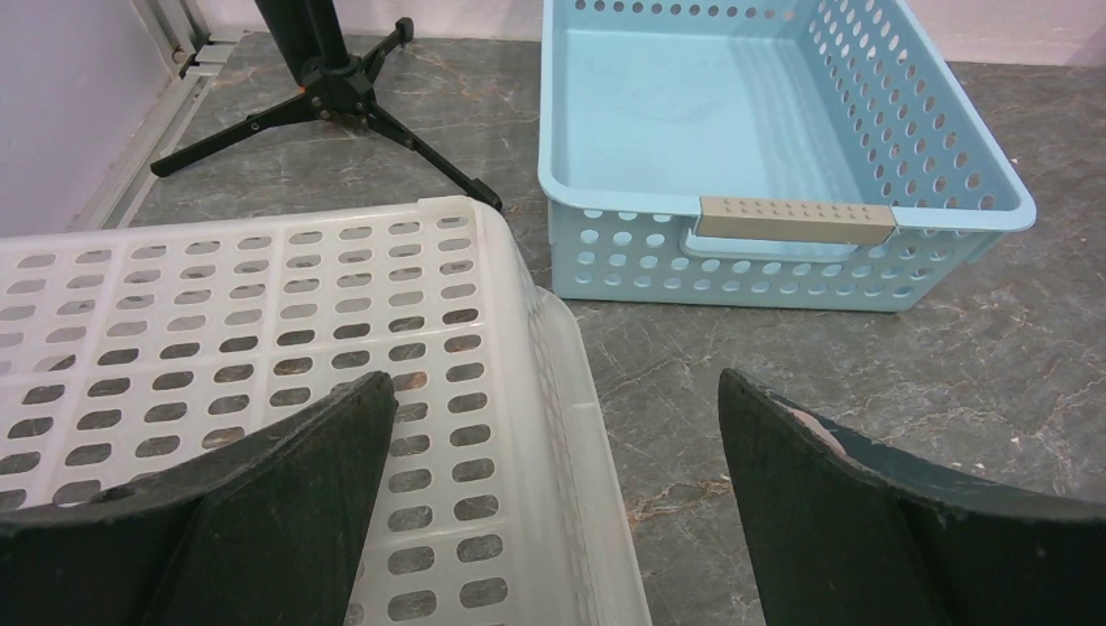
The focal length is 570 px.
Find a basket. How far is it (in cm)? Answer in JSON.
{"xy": [777, 172], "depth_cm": 35.9}
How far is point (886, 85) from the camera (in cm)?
33.2
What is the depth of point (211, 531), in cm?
7.1
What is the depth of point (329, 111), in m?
0.347
